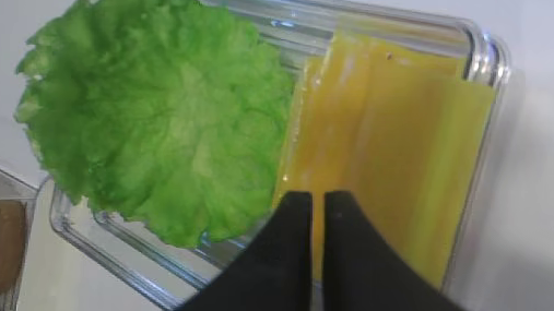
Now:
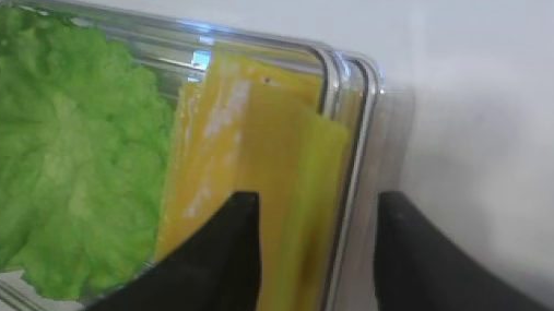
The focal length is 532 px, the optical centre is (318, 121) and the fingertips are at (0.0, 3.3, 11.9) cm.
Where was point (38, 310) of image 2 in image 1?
[161, 254]
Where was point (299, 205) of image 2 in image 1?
[436, 173]
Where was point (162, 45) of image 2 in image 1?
[282, 24]
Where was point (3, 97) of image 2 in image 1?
[139, 65]
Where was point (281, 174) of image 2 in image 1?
[411, 145]
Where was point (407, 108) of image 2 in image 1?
[517, 91]
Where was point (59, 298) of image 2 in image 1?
[180, 245]
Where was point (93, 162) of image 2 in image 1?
[216, 126]
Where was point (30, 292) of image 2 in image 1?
[152, 239]
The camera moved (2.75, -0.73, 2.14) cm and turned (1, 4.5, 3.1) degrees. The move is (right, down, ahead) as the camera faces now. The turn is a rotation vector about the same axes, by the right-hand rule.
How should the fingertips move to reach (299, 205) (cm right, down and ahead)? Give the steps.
Same point in image 1: (436, 173)
Lens distortion: small
Without the rotation = (436, 173) rotated by (-1, -4.5, -3.1) degrees = (396, 176)
Disparity in x = 396 - 299 = 97 px
Pixels from centre = 396 - 318 = 78 px
Depth = (focal length · move right - pixels from centre · move ahead) / disparity = (532 · 2.75 - 78 · 2.14) / 97 = (1463 - 166.92) / 97 = 1296.08 / 97 = 13.4 cm
Right of the camera = (x - centre x) · depth / focal length = (299 - 318) · 13.4 / 532 = -0.5 cm
Down from the camera = (y - centre y) · depth / focal length = (205 - 121) · 13.4 / 532 = 2.1 cm
Offset = (right, down, depth) - fingertips = (-0.5, 2.1, 13.4) - (0.0, 3.3, 11.9) = (-0.5, -1.2, 1.5) cm
Between the fingers? no
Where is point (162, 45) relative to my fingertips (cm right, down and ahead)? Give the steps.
Same point in image 1: (282, 24)
Lens distortion: small
Without the rotation = (282, 24) rotated by (-1, -4.5, -3.1) degrees = (235, 36)
Disparity in x = 235 - 162 = 73 px
Pixels from centre = 235 - 318 = -83 px
Depth = (focal length · move right - pixels from centre · move ahead) / disparity = (532 · 2.75 - (-83) · 2.14) / 73 = (1463 - (-177.62)) / 73 = 1640.62 / 73 = 22.5 cm
Right of the camera = (x - centre x) · depth / focal length = (162 - 318) · 22.5 / 532 = -6.6 cm
Down from the camera = (y - centre y) · depth / focal length = (45 - 121) · 22.5 / 532 = -3.2 cm
Offset = (right, down, depth) - fingertips = (-6.6, -3.2, 22.5) - (0.0, 3.3, 11.9) = (-6.6, -6.5, 10.6) cm
Between the fingers? no
